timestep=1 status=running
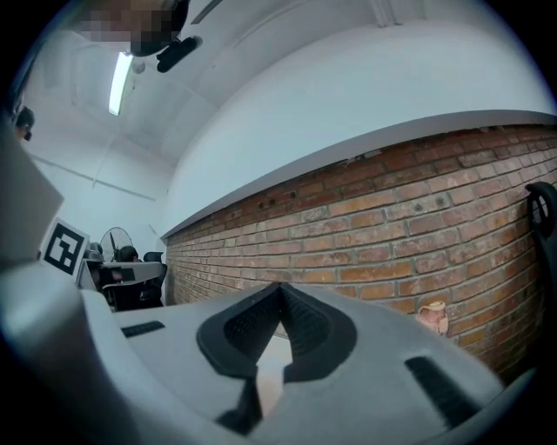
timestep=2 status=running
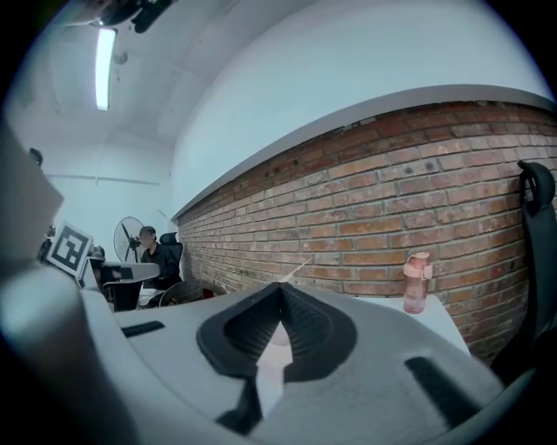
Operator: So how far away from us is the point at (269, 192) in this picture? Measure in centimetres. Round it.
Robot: Close to 72 cm.
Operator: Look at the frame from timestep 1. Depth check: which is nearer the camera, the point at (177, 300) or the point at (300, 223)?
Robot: That would be the point at (300, 223).
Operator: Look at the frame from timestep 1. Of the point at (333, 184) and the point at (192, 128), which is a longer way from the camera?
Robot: The point at (192, 128) is further.
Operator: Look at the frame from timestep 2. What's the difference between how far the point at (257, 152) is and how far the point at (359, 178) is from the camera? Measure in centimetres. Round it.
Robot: Something like 14 cm.
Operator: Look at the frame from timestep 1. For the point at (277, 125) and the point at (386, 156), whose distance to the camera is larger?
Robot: The point at (277, 125) is farther.
